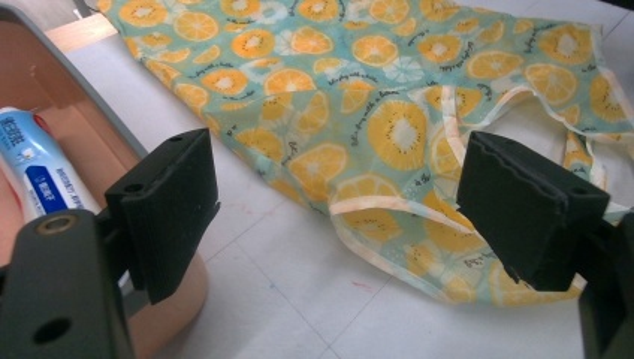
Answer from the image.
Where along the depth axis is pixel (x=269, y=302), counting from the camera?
0.201 metres

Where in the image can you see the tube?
(x=41, y=175)

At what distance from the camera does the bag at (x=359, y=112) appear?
0.211 metres

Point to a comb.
No comb in view, so I can't say.

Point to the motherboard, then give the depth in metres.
I can't spot any motherboard.

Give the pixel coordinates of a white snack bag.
This photo doesn't show any white snack bag.

